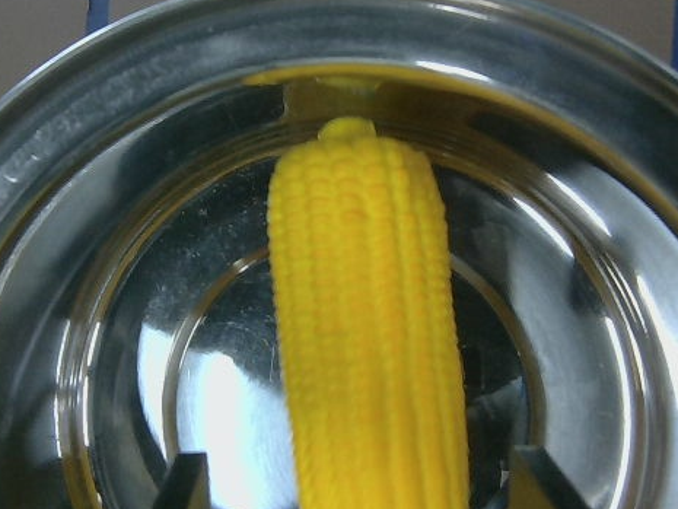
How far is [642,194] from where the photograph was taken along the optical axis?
17.5 centimetres

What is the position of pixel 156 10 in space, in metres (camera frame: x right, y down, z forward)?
(-0.046, -0.061, 0.166)

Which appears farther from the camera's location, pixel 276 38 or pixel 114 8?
pixel 114 8

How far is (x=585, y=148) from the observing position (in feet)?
0.57

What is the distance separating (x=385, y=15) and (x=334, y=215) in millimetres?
56

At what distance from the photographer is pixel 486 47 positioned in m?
0.17

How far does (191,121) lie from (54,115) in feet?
0.12

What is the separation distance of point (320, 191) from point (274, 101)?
29mm

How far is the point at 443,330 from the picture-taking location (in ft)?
0.65

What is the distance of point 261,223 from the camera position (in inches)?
9.51

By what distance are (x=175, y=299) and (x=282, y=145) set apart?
69 mm

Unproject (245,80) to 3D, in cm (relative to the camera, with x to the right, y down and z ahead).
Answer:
(-2.4, -4.5, 17.3)

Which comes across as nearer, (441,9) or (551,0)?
(441,9)

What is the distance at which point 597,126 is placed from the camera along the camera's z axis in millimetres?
169

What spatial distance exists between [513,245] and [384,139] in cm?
6.4

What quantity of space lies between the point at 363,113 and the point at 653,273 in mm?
95

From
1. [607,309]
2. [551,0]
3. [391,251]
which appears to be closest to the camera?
[391,251]

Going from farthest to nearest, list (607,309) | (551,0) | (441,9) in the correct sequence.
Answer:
(551,0) → (607,309) → (441,9)

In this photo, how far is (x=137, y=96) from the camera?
0.17m

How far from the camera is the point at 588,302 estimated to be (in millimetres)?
224

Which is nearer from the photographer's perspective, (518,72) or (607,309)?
(518,72)

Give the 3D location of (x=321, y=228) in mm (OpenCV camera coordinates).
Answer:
(-5, -8, 194)

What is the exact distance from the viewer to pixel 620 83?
165 millimetres
